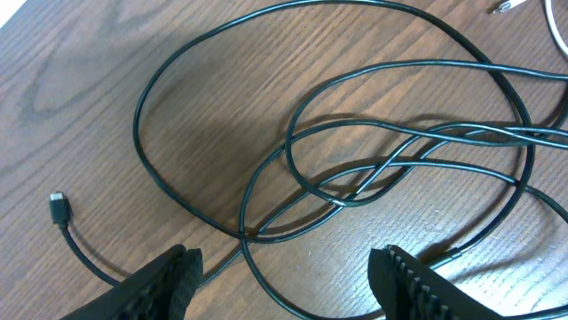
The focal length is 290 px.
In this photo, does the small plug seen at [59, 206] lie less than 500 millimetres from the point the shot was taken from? yes
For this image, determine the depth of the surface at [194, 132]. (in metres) I'd estimate 0.240 metres.
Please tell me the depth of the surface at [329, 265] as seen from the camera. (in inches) 8.2 inches from the camera.
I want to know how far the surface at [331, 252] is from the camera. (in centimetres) Looks like 21.1 centimetres.
